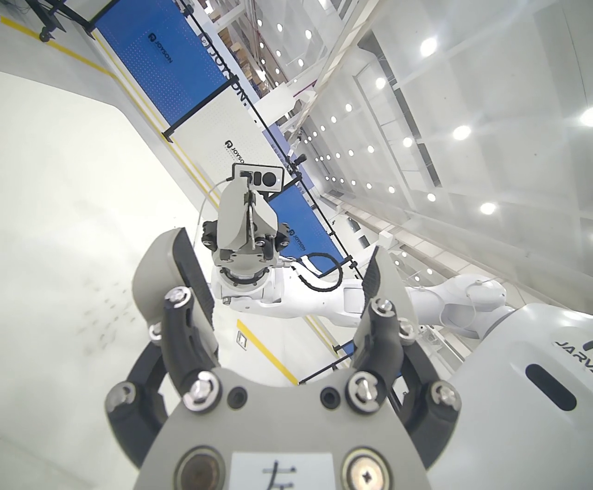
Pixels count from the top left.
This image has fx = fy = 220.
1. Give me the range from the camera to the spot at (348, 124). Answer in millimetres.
around 5808 mm
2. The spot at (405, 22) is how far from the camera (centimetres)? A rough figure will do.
around 311 cm
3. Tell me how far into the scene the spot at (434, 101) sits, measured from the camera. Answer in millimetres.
around 3602 mm
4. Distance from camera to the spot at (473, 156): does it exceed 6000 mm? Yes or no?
no
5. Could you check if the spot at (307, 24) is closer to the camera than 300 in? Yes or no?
yes
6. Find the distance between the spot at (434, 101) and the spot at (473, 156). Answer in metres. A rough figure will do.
around 1.16 m
